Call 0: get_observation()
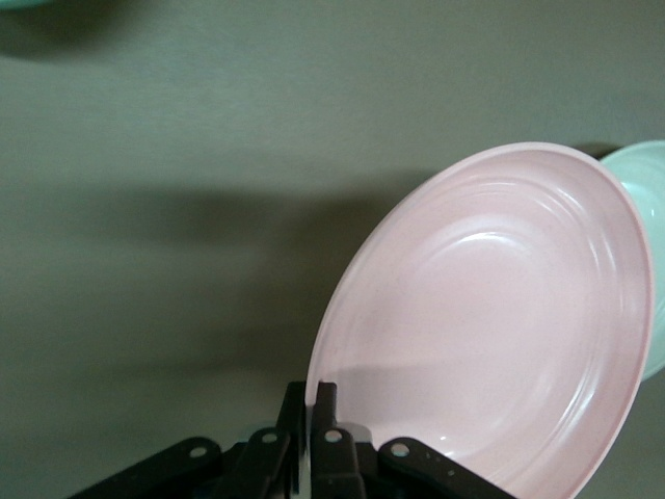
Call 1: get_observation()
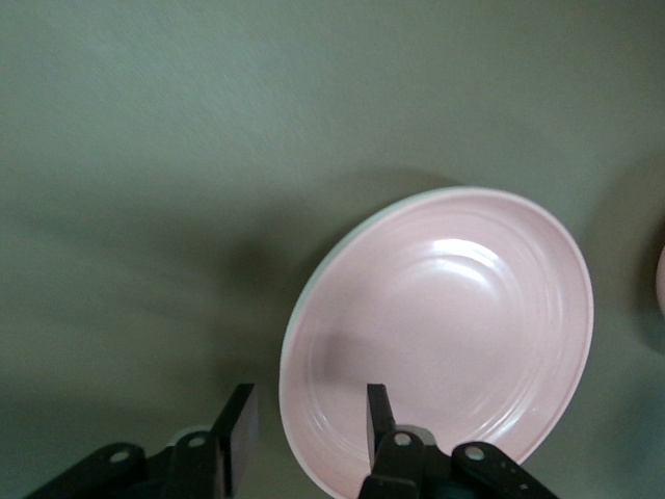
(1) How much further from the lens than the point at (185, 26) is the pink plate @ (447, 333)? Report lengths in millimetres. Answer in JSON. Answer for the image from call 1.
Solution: {"result_mm": 65}
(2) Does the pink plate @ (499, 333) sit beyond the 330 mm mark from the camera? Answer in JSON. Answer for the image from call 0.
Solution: {"result": false}
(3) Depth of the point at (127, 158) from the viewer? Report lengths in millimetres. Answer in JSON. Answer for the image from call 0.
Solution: {"result_mm": 209}
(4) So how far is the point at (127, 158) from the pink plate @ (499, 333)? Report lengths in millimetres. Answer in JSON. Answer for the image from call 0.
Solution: {"result_mm": 202}
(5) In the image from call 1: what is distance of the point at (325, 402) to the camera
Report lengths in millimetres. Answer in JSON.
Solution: {"result_mm": 229}
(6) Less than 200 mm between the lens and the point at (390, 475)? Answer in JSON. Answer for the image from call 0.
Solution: {"result": true}
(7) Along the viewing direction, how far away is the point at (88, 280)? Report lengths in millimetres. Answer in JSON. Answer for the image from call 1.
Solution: {"result_mm": 195}
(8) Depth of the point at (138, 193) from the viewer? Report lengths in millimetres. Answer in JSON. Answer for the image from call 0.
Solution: {"result_mm": 214}
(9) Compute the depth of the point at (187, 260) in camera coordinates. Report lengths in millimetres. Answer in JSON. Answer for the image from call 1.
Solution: {"result_mm": 205}
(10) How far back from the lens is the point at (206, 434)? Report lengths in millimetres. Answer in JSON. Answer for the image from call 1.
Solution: {"result_mm": 120}
